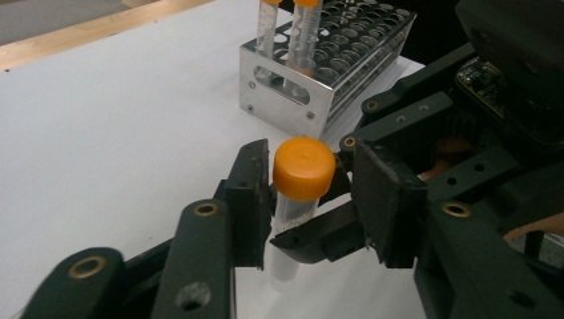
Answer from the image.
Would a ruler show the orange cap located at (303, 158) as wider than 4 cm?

no

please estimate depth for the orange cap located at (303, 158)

The orange cap located at (303, 158) sits about 9.8 cm away.

